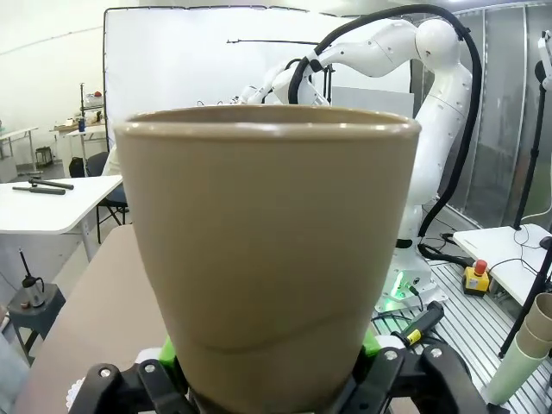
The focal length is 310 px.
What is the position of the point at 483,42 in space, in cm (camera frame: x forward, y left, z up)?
(246.1, -224.1, 179.2)

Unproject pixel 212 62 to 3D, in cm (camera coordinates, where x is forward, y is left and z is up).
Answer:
(295.3, 64.0, 152.6)

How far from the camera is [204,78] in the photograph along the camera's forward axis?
298.1 centimetres

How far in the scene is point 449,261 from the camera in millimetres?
881

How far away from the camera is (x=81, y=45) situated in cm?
384.7

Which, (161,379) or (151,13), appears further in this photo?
(151,13)

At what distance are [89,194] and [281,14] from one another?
115.94 inches

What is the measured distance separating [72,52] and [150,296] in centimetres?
520.8

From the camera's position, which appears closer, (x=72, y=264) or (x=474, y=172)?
(x=72, y=264)

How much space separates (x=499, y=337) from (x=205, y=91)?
10.323ft

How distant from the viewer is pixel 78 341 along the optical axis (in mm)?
429

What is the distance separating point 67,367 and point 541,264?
1.330 meters

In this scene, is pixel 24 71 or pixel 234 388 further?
pixel 24 71

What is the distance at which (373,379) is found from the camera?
82mm

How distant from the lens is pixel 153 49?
8.977ft

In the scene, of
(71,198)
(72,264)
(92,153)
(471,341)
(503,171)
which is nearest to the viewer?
(471,341)

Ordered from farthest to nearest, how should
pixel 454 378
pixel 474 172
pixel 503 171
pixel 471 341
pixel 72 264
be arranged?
pixel 474 172 > pixel 503 171 > pixel 72 264 > pixel 471 341 > pixel 454 378

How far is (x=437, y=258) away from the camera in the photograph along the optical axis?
850 mm

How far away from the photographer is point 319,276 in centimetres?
6.2

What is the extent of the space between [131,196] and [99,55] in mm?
5405

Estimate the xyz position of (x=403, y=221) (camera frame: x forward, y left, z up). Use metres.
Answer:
(0.737, -0.322, -0.029)

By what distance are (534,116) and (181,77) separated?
11.438 ft

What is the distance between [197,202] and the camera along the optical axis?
54 mm
